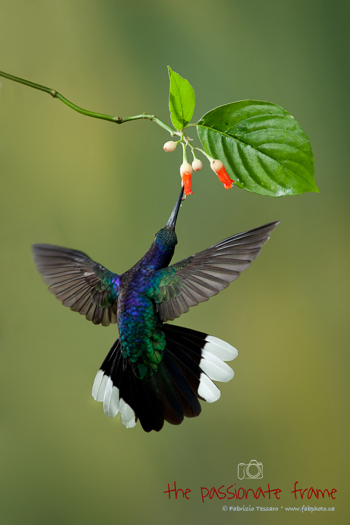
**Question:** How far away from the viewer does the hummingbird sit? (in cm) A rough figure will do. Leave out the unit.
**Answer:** 32

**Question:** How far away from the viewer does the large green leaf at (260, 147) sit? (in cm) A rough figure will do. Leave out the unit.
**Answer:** 31

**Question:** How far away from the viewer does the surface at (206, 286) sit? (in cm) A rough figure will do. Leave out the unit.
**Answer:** 30

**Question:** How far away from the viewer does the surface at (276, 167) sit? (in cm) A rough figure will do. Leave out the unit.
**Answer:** 30

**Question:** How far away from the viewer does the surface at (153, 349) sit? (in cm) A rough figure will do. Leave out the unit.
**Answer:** 33

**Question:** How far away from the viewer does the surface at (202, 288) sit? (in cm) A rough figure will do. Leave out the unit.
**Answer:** 30

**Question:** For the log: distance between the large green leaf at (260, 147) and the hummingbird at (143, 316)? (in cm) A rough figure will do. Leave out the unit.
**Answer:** 11

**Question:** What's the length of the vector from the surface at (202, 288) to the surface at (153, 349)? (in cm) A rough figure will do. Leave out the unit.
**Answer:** 6

